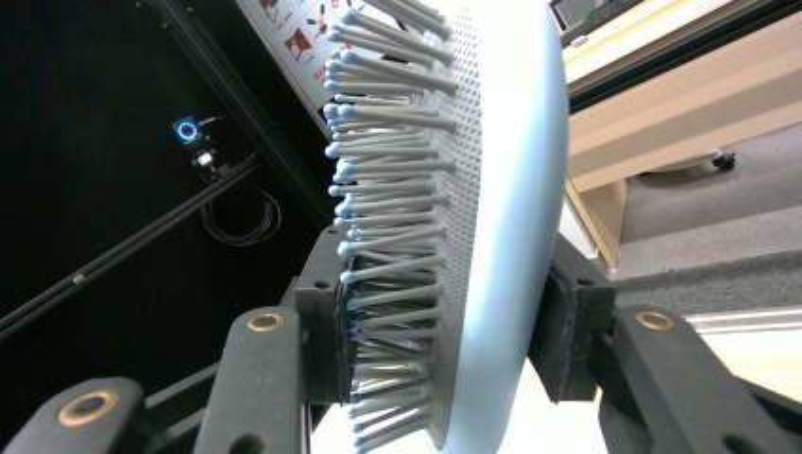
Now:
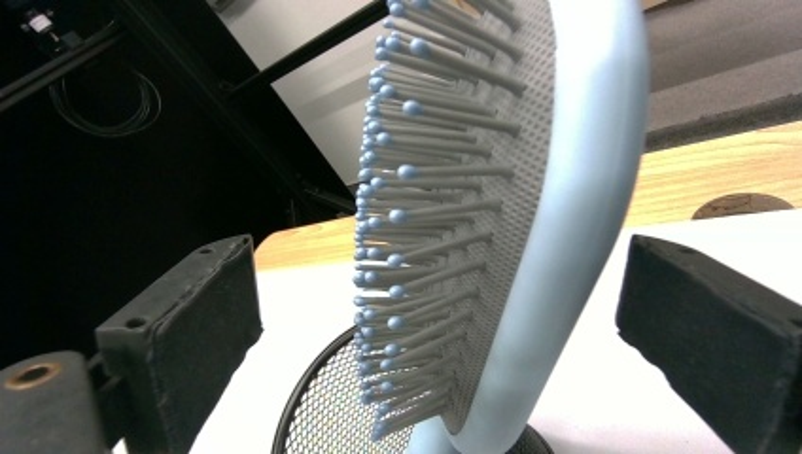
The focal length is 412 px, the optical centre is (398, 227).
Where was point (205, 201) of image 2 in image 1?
hidden
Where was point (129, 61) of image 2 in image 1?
[261, 184]
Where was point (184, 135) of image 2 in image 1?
[295, 244]
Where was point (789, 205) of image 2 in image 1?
out of view
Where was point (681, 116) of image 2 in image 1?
[792, 242]
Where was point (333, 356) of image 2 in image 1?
out of view
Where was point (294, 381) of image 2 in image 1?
out of view
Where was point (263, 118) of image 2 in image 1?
hidden
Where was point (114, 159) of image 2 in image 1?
[238, 264]
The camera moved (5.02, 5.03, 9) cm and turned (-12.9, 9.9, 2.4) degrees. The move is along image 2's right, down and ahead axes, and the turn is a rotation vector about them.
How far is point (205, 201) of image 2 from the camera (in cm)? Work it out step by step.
Same point in image 1: hidden, so can't triangulate
Depth by eye ≈ 135.9 cm
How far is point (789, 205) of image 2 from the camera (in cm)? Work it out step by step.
Same point in image 1: out of view, so can't triangulate
Depth by eye ≈ 23.4 cm
